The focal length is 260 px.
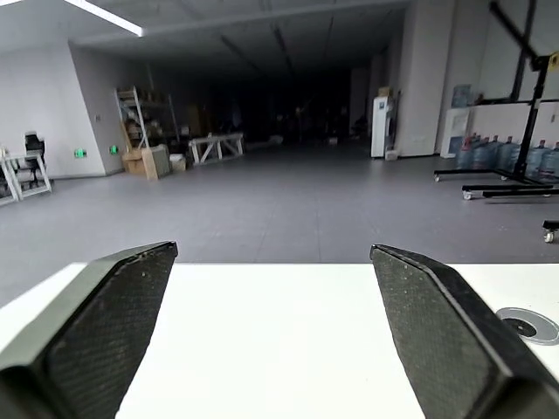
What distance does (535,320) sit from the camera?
0.266m

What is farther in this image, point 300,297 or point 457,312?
point 300,297

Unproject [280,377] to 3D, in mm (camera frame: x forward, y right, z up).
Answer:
(237, 1, -133)

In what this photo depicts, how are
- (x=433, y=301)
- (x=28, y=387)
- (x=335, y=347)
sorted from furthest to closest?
(x=335, y=347), (x=433, y=301), (x=28, y=387)

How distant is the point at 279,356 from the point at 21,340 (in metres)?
0.240

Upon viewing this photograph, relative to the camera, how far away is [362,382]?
22.6 centimetres

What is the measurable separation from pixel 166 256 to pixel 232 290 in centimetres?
27.9

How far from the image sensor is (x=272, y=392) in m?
0.226

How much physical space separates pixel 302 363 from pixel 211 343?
98mm

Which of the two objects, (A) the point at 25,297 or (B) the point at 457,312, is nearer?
(B) the point at 457,312

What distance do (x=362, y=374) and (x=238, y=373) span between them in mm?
112

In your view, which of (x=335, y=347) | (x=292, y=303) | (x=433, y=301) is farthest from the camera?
(x=292, y=303)

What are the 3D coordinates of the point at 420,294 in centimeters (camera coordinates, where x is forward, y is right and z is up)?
(6.8, 3.6, -1.7)

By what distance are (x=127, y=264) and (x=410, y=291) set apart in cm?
7.6

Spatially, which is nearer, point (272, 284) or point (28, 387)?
point (28, 387)

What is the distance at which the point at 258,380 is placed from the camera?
237 mm

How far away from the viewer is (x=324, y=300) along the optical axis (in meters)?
0.323

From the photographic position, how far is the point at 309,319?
296 mm

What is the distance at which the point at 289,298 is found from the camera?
0.332 meters

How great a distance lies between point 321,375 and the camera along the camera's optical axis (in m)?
0.235

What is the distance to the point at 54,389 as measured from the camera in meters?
0.046

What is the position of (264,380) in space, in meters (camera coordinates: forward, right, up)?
(0.237, -0.014, -0.135)

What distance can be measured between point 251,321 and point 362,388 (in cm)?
13.3
